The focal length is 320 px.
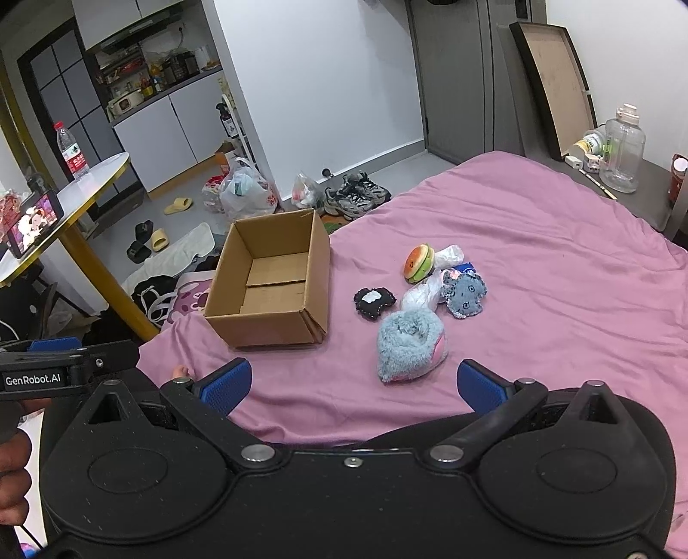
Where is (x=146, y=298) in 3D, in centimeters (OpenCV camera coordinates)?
(-81.6, 5.6, 108.0)

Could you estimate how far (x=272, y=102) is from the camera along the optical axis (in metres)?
1.178

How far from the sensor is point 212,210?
64.36 inches

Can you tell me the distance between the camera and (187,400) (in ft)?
0.242

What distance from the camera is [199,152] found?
2116 mm

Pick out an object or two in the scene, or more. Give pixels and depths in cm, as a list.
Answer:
- crumpled white plastic bag (419, 294): 40.8 cm
- grey-blue plush (466, 294): 41.5 cm
- empty open cardboard box (275, 280): 53.7 cm
- burger-shaped plush (419, 262): 45.3 cm
- pink bedspread (537, 241): 47.2 cm

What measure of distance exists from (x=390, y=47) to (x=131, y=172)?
236.6 cm

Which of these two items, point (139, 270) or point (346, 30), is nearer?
point (346, 30)

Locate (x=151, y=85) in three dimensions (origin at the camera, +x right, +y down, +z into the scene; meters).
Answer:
(-1.587, -1.562, 1.787)

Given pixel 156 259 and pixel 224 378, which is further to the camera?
pixel 156 259

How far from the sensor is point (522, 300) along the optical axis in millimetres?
411

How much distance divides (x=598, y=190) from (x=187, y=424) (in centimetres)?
84.2

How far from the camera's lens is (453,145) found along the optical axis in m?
1.523

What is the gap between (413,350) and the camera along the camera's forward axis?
0.345m

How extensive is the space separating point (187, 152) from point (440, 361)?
7.966ft

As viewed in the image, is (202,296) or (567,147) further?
(202,296)

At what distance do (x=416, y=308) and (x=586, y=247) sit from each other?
33.0 centimetres

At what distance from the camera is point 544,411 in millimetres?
76
